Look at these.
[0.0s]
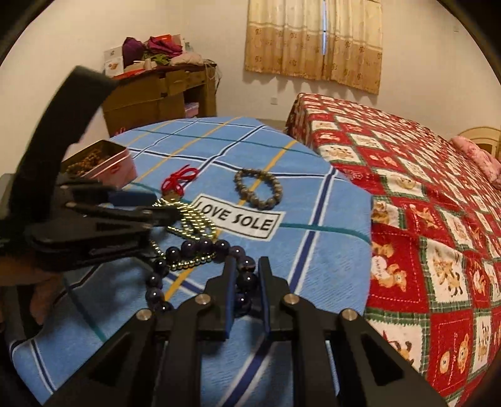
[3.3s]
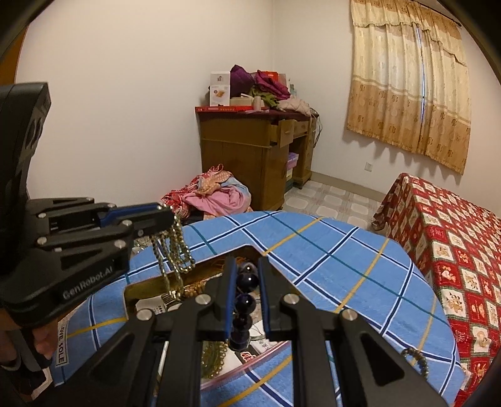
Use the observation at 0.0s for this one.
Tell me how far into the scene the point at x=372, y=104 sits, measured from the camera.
~1.570 m.
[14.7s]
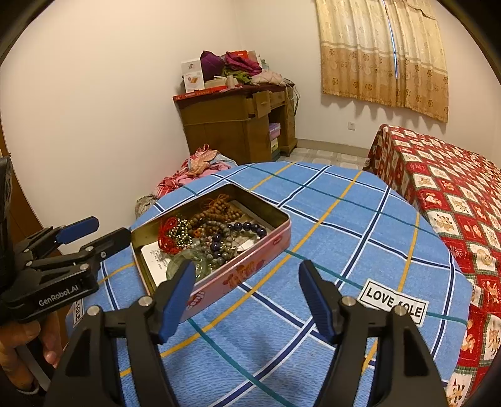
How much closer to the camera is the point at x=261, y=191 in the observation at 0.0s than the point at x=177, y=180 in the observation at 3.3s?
1.098 m.
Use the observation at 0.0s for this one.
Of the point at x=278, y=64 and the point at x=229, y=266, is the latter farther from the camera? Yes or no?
No.
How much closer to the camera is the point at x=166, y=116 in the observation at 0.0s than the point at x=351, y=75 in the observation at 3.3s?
0.252 m.
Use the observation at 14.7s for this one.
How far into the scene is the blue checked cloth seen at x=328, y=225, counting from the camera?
~0.279 m.
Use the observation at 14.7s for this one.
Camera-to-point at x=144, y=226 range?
~0.267 m.
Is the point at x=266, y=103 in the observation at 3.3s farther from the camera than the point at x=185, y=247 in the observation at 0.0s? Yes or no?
Yes.
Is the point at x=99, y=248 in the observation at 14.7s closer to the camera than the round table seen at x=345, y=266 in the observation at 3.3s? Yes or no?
Yes.
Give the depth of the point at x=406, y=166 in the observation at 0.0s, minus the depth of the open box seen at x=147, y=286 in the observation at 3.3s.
0.063 m.
